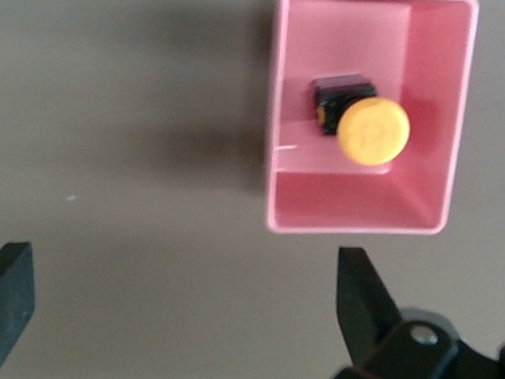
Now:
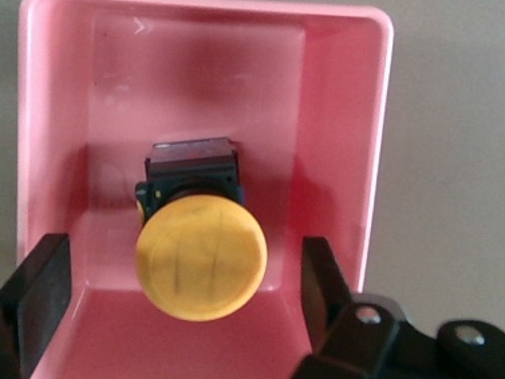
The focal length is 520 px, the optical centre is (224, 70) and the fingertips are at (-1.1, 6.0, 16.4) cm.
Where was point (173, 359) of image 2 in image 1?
[337, 203]
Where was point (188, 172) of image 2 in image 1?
[348, 91]
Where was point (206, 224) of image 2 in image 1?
[379, 111]
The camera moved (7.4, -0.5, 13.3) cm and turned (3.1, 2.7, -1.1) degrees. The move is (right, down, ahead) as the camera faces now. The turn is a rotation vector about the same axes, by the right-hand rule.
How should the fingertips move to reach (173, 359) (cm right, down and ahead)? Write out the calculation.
Match in image 1: (337, 203)
Lens distortion: small
Corrected for the turn = (337, 203) rotated by (-3.1, -2.7, 1.1) degrees = (310, 234)
Parallax in x = 310 - 173 = 137 px
Pixels from centre = 310 - 224 = 86 px
Depth = (focal length * move right - pixels from centre * move ahead) / parallax = (520 * 7.4 - 86 * 13.3) / 137 = (3848 - 1143.8) / 137 = 2704.2 / 137 = 19.7 cm
Right of the camera = (x - centre x) * depth / focal length = (173 - 224) * 19.7 / 520 = -1.9 cm
Down from the camera = (y - centre y) * depth / focal length = (359 - 70) * 19.7 / 520 = 10.9 cm
Offset = (right, down, depth) - fingertips = (-1.9, 10.9, 19.7) - (-1.1, 6.0, 16.4) = (-0.8, 4.9, 3.3) cm
Between the fingers? no
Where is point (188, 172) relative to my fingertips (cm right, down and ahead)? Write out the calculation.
Match in image 1: (348, 91)
Lens distortion: small
Corrected for the turn = (348, 91) rotated by (-3.1, -2.7, 1.1) degrees = (322, 121)
Parallax in x = 322 - 188 = 134 px
Pixels from centre = 322 - 224 = 98 px
Depth = (focal length * move right - pixels from centre * move ahead) / parallax = (520 * 7.4 - 98 * 13.3) / 134 = (3848 - 1303.4) / 134 = 2544.6 / 134 = 19.0 cm
Right of the camera = (x - centre x) * depth / focal length = (188 - 224) * 19.0 / 520 = -1.3 cm
Down from the camera = (y - centre y) * depth / focal length = (172 - 70) * 19.0 / 520 = 3.7 cm
Offset = (right, down, depth) - fingertips = (-1.3, 3.7, 19.0) - (-1.1, 6.0, 16.4) = (-0.2, -2.3, 2.6) cm
Between the fingers? no
